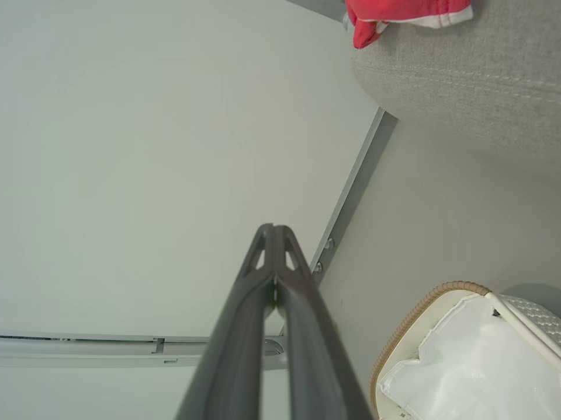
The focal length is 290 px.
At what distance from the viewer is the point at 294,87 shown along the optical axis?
23.86 inches

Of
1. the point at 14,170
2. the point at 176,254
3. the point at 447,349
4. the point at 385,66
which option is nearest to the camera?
the point at 385,66

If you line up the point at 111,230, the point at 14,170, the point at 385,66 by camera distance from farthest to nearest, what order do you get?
the point at 111,230
the point at 14,170
the point at 385,66

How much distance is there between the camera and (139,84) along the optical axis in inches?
20.99

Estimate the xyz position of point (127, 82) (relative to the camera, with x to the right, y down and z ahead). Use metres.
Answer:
(-0.292, -0.243, 0.525)

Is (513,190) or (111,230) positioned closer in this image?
(513,190)

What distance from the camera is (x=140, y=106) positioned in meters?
0.55

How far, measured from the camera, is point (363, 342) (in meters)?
0.71

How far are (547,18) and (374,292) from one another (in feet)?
2.12

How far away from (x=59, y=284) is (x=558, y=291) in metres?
0.99

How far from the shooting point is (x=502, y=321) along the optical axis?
387mm

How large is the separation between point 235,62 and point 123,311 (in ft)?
2.37

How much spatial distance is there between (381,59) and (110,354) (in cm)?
91.3

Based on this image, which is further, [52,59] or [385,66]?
[52,59]

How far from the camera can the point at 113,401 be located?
26.01 inches

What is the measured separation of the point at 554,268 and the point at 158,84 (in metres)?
0.70

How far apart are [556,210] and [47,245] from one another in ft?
3.15

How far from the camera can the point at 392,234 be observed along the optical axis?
26.77 inches

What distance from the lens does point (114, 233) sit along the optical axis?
0.67 m

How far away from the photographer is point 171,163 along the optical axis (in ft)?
2.04

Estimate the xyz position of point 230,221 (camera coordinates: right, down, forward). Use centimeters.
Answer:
(-12.9, 3.0, 73.3)

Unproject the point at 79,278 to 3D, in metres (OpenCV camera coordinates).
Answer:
(-0.518, 0.177, 0.705)

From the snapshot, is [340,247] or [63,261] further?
[340,247]
